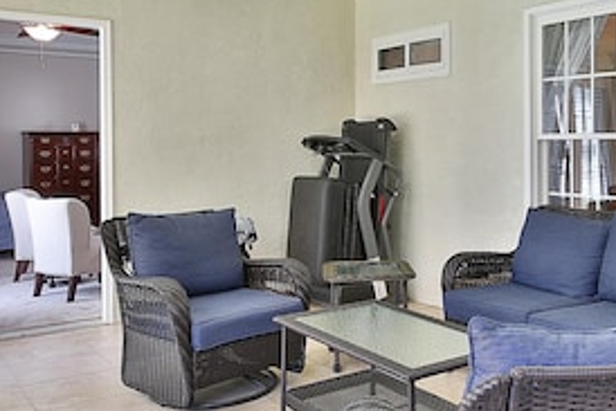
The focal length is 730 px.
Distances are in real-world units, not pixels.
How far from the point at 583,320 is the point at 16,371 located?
3.18 metres

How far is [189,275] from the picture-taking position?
4077 millimetres

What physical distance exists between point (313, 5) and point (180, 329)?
3510 mm

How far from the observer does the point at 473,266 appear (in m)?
4.08

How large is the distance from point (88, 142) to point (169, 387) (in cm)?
692

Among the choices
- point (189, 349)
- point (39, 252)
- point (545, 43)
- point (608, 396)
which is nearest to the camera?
point (608, 396)

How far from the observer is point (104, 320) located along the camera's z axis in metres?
5.63

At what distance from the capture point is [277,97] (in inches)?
239

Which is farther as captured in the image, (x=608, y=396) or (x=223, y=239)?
(x=223, y=239)

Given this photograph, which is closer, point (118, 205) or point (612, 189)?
point (612, 189)

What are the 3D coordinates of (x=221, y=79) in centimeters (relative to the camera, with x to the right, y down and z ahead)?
(-65, -100, 584)

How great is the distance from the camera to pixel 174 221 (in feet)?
13.6

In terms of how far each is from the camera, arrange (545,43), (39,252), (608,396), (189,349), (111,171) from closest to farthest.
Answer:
1. (608,396)
2. (189,349)
3. (545,43)
4. (111,171)
5. (39,252)

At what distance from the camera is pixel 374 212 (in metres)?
5.82

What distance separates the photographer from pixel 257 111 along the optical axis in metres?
6.00

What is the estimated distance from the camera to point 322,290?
5647mm

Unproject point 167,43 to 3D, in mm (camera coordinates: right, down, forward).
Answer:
(-1014, -1217, 5610)

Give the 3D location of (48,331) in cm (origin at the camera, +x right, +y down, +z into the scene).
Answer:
(-173, 85, 543)

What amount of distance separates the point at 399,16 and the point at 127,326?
129 inches

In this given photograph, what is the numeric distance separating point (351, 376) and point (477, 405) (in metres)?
2.36

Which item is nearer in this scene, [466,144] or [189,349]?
[189,349]

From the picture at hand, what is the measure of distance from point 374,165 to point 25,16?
8.55ft

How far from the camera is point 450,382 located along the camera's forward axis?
3.88 m
